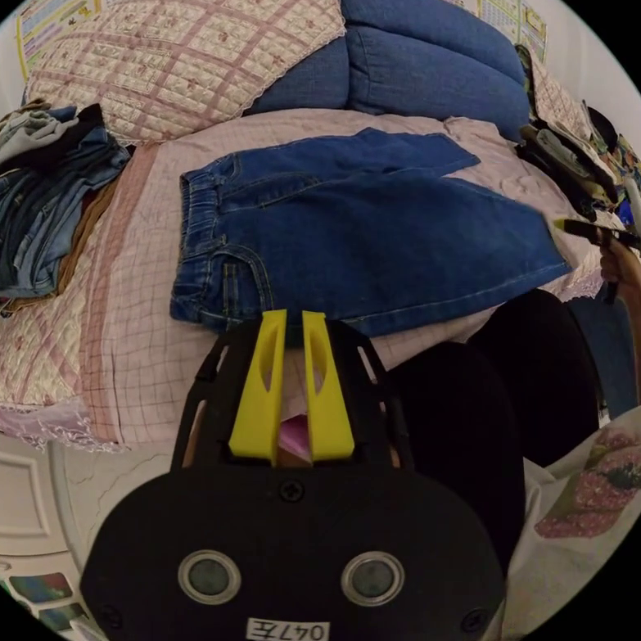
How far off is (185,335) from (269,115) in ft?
2.981

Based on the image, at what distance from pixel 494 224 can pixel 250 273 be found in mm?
562

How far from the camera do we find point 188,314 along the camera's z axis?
0.288m

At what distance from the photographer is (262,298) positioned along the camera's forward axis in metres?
0.302

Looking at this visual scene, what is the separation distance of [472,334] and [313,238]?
0.349 metres

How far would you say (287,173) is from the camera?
0.413m

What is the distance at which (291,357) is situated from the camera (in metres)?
0.296

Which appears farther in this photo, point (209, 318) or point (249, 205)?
point (249, 205)

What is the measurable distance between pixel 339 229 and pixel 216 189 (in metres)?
0.294

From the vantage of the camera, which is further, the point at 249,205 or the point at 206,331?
the point at 249,205

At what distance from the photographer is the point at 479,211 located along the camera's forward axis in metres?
0.438

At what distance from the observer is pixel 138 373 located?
27.6 centimetres

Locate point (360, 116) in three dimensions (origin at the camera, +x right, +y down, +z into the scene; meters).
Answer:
(0.202, -0.885, 0.761)

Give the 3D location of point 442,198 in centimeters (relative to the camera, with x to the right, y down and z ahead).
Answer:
(26.9, -25.7, 41.7)

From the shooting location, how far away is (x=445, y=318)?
340mm

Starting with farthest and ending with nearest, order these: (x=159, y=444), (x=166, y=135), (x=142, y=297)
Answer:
1. (x=166, y=135)
2. (x=142, y=297)
3. (x=159, y=444)

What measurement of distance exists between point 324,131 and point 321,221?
55.7 cm

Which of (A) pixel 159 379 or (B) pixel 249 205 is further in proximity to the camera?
(B) pixel 249 205

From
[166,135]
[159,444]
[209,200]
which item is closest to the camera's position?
[159,444]

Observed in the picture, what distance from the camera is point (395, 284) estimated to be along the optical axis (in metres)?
0.336

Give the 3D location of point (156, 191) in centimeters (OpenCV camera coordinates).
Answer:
(-44.5, -35.6, 46.7)

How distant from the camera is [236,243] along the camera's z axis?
1.050 ft

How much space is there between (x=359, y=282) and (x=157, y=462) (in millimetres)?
1438
